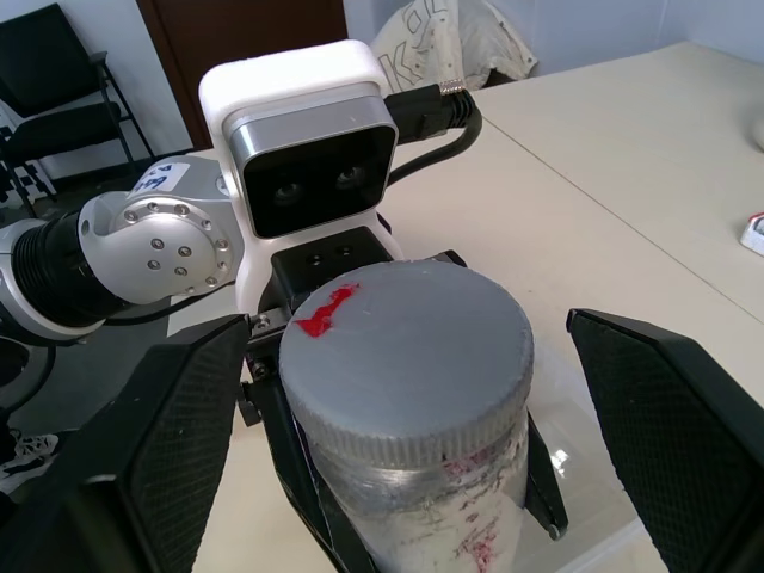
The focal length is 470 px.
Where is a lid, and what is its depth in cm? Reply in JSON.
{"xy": [407, 357], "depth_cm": 8.5}
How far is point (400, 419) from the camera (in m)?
0.076
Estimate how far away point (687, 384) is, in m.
0.066
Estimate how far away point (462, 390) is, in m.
0.079
